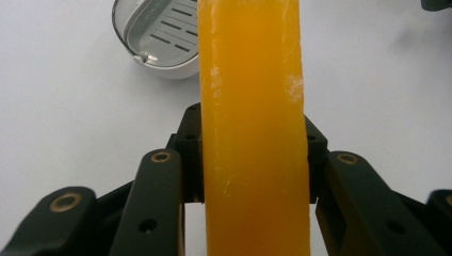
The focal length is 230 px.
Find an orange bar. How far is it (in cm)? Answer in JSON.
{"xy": [255, 143], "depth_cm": 7.4}
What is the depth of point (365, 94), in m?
0.227
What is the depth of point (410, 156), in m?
0.214
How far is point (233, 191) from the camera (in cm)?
7.4
